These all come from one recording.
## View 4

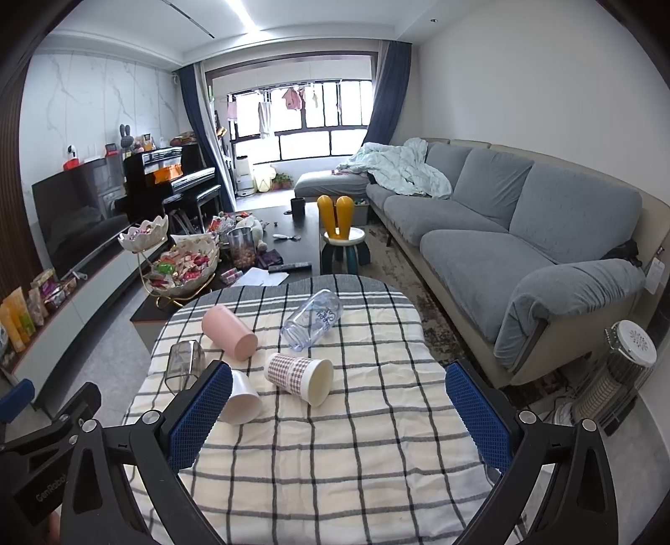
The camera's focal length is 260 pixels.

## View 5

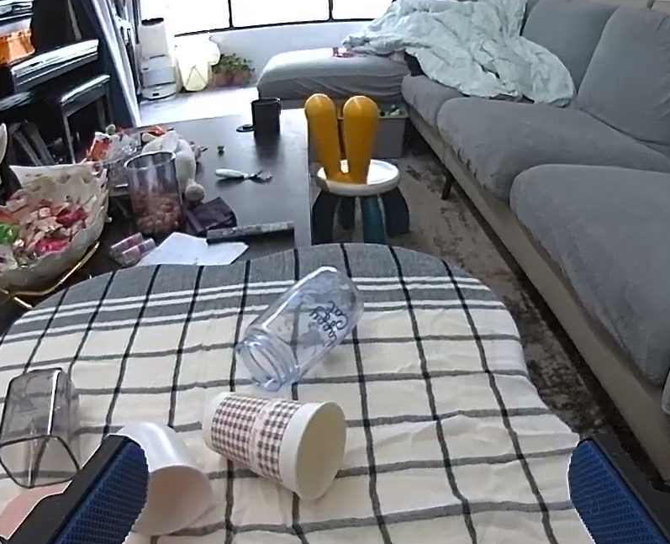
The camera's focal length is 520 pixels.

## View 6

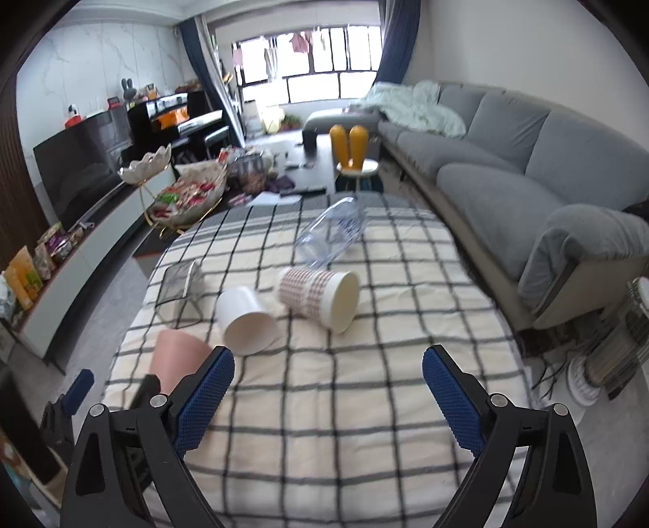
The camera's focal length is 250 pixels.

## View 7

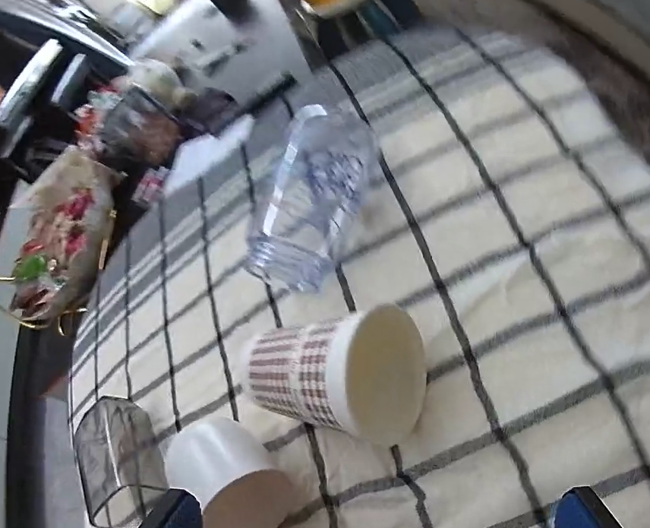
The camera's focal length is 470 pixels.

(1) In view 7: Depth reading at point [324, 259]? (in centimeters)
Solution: ~30.6 cm
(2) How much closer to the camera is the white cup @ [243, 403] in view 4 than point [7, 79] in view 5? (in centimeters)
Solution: 160.7 cm
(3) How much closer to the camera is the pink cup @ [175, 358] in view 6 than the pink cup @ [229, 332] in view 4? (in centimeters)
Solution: 21.8 cm
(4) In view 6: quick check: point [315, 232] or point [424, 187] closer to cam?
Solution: point [315, 232]
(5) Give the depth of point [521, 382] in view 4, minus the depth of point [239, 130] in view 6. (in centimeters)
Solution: -218.7 cm
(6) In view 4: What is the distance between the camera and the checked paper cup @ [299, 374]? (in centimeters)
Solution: ~34.2 cm
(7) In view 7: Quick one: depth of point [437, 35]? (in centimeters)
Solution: ~40.7 cm
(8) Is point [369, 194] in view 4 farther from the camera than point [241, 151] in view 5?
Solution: yes
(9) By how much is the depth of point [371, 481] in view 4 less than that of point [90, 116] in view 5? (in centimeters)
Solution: 266.0 cm
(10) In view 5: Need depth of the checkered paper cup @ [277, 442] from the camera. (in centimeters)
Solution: ~33.0 cm
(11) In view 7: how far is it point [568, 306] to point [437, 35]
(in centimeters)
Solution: ~30.5 cm
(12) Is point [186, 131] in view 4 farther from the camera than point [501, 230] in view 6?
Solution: yes
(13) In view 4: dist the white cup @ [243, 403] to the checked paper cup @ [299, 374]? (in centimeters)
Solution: ~9.2 cm
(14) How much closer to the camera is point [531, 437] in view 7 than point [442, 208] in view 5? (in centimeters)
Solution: 170.9 cm
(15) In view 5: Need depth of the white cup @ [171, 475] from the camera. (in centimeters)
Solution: ~30.8 cm
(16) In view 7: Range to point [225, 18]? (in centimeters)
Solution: ~113.6 cm
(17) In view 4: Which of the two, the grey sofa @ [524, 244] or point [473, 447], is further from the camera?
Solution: the grey sofa @ [524, 244]
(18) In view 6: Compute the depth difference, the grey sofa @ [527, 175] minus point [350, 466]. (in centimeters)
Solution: ~76.9 cm
